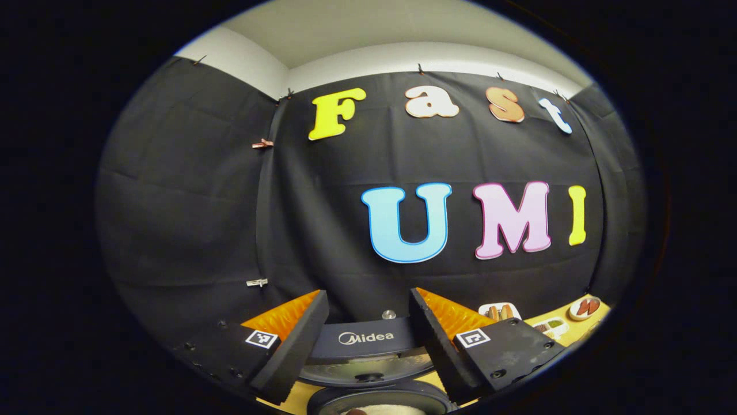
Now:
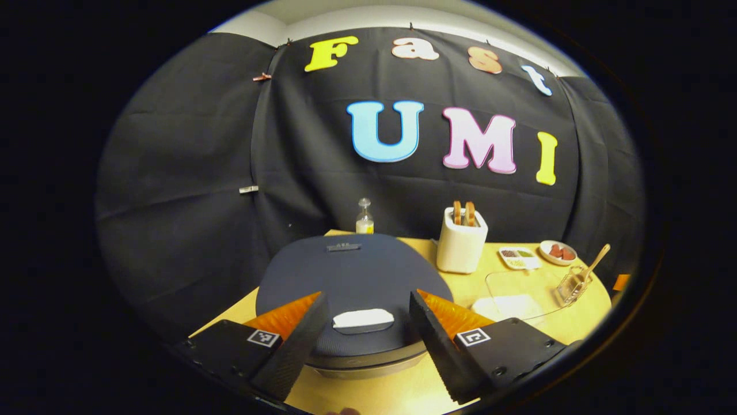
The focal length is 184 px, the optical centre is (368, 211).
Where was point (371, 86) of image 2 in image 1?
[387, 162]
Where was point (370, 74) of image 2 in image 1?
[384, 144]
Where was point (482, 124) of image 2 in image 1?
[516, 198]
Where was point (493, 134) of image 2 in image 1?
[527, 208]
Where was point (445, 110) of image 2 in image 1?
[476, 190]
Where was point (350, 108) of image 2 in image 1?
[365, 197]
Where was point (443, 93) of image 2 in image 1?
[471, 164]
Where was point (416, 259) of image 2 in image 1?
out of view
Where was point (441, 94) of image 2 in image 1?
[469, 167]
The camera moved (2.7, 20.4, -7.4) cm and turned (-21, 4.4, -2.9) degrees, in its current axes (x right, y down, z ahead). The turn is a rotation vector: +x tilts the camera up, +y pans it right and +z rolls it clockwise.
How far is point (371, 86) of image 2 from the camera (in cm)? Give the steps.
Match in image 1: (387, 162)
Lens distortion: too large to triangulate
Depth by eye ≈ 65.4 cm
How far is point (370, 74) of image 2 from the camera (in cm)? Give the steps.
Match in image 1: (384, 144)
Lens distortion: too large to triangulate
Depth by eye ≈ 63.5 cm
